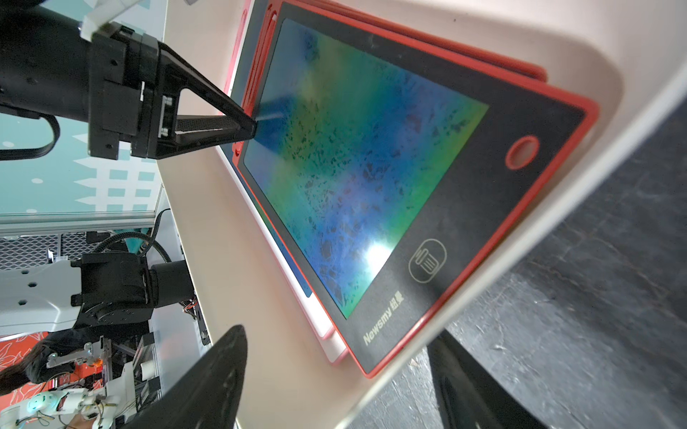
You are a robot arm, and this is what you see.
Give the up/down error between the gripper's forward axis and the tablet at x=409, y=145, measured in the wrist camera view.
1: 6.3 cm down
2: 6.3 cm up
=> 2
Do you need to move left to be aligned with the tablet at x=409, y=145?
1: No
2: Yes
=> 1
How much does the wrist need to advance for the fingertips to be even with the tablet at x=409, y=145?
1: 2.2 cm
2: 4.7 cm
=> 2
